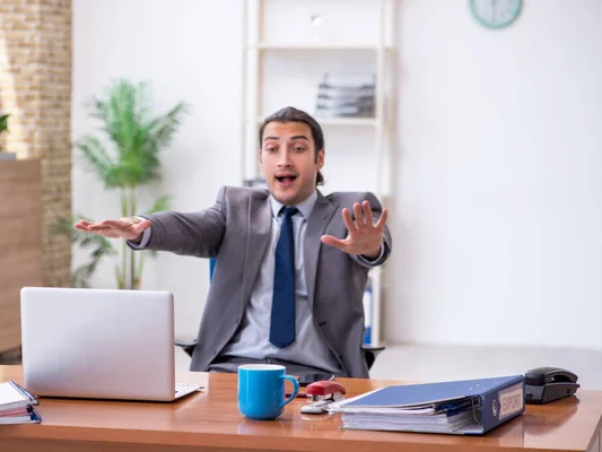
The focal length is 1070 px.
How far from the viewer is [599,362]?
6.18 meters

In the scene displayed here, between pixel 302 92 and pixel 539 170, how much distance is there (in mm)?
1560

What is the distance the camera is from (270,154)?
3.32 metres

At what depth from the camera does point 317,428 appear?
2.04 m

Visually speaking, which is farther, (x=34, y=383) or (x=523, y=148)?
(x=523, y=148)

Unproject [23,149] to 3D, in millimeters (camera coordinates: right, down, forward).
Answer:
(-1712, -470, 6564)

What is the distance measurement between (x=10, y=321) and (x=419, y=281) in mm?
2518

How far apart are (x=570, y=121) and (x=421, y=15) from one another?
1.13 metres

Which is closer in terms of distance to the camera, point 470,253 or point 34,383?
point 34,383

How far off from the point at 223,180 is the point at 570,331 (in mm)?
2385

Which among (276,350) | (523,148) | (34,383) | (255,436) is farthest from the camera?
(523,148)

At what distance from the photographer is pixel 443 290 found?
6747mm

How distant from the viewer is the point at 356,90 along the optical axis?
257 inches

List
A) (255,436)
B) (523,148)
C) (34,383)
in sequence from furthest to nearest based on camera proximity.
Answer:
(523,148) → (34,383) → (255,436)

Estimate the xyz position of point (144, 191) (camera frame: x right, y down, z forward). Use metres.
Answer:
(-1.03, -0.23, 7.03)

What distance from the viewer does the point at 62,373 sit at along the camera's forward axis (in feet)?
7.49

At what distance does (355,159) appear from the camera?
267 inches

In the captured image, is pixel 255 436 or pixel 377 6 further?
pixel 377 6

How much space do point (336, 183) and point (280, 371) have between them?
15.6ft

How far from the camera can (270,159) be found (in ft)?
10.8

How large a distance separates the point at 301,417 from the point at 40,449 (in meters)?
0.51

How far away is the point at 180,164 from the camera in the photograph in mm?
6955

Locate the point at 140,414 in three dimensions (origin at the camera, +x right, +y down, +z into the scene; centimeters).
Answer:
(-32, 38, 215)
